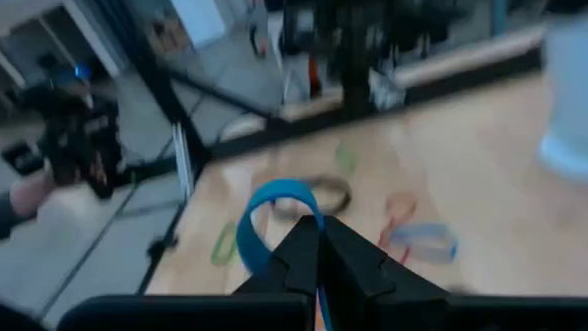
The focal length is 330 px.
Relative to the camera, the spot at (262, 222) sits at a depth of 498 mm.
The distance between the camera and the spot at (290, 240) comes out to 84 mm.
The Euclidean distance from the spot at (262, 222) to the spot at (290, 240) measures 423 mm.
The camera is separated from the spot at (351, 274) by 68 mm.
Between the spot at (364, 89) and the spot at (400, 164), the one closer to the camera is the spot at (400, 164).
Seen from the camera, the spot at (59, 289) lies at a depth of 1988 mm.
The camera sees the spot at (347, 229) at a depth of 92 mm.
